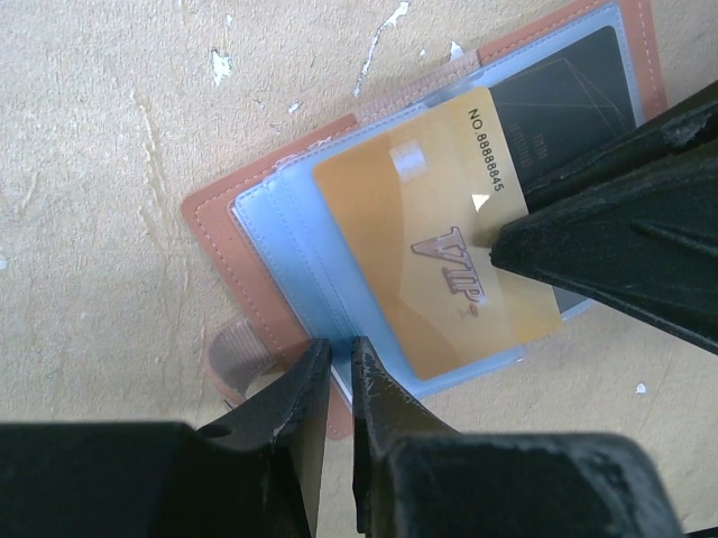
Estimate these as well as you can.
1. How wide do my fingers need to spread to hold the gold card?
0.053 meters
